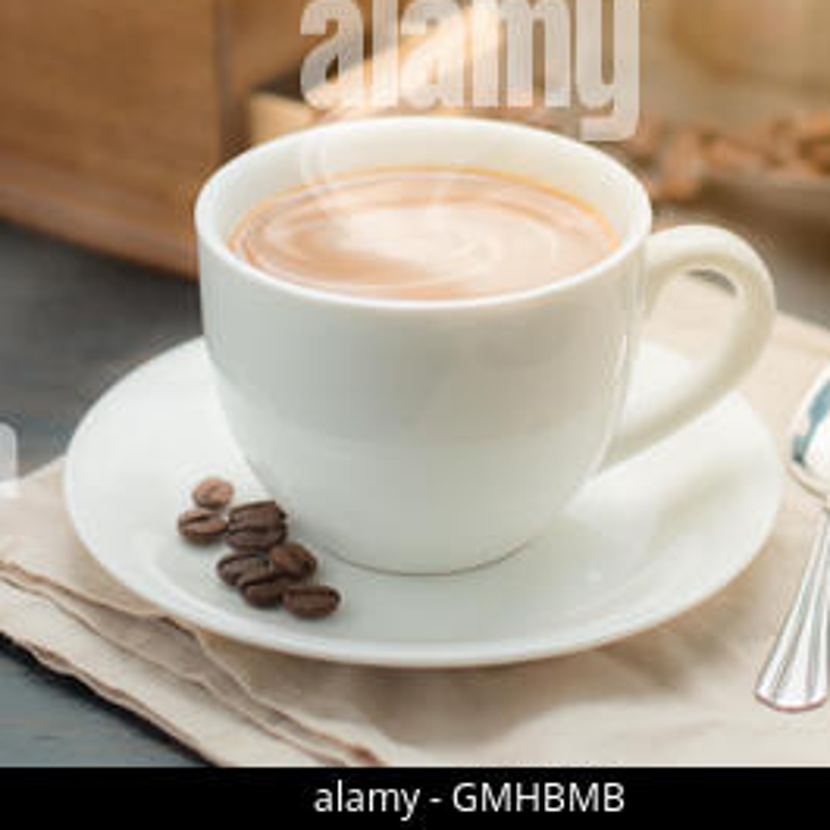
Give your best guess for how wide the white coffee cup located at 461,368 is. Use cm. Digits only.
9.2
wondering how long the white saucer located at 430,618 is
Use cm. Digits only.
14.5
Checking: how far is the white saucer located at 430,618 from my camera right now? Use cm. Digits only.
68.3
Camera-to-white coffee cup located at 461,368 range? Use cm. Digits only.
67.1
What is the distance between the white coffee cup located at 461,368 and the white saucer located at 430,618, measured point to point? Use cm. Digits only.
5.4
